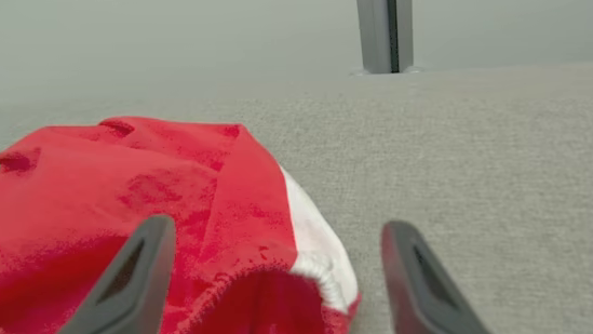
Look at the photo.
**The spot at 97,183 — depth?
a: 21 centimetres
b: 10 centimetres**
a: 21 centimetres

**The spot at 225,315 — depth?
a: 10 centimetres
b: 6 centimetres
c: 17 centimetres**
c: 17 centimetres

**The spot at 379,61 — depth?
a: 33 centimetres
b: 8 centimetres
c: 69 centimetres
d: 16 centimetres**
c: 69 centimetres

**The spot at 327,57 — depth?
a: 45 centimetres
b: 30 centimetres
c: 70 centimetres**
c: 70 centimetres

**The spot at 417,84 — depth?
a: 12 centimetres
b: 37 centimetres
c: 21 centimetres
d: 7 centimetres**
b: 37 centimetres

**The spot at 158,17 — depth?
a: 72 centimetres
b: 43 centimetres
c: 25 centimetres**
a: 72 centimetres

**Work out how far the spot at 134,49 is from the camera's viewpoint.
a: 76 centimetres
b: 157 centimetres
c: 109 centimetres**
a: 76 centimetres

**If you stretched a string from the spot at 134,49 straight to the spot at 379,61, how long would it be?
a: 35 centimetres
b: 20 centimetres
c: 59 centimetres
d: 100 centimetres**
a: 35 centimetres

